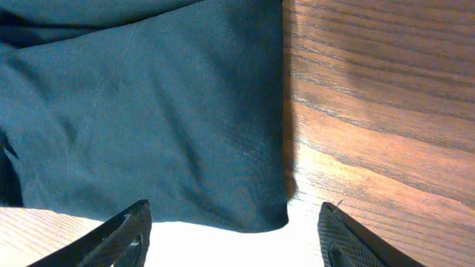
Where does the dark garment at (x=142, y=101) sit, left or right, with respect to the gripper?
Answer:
left
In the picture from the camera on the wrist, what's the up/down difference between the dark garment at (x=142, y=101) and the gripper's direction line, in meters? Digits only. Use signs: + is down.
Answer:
-0.017
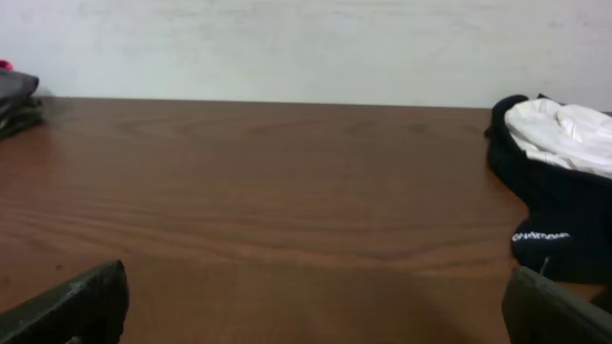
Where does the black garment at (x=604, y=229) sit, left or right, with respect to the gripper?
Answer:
right
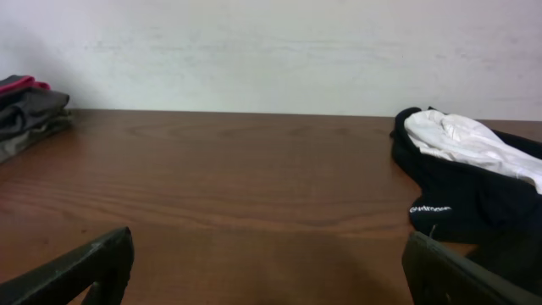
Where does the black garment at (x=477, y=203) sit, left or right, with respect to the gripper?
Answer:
right
